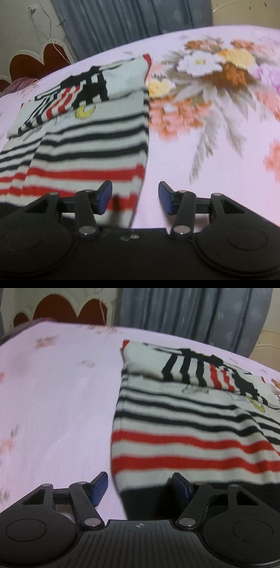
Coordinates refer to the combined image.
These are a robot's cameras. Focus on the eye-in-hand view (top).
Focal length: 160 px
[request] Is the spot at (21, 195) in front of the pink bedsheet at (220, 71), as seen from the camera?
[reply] yep
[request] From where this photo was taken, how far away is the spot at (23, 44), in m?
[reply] approximately 1.387 m
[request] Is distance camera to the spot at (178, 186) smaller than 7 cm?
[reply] nope
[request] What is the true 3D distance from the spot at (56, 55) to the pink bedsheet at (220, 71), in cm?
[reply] approximately 194.6 cm
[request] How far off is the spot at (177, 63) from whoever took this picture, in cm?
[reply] approximately 38.6 cm
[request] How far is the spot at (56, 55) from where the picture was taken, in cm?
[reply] approximately 157.3 cm
